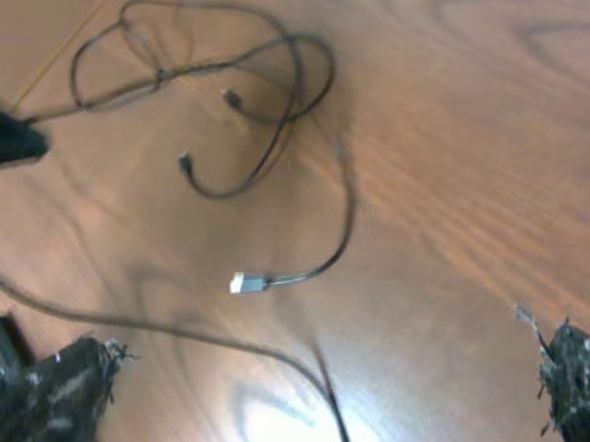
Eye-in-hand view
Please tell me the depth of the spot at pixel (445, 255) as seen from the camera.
about 38.8 cm
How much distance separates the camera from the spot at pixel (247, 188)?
about 51.4 cm
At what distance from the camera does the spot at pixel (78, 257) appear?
about 59.5 cm
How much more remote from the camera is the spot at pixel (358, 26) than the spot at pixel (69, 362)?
about 44.5 cm
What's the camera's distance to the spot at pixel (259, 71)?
about 57.5 cm
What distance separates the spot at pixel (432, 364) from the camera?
about 36.1 cm
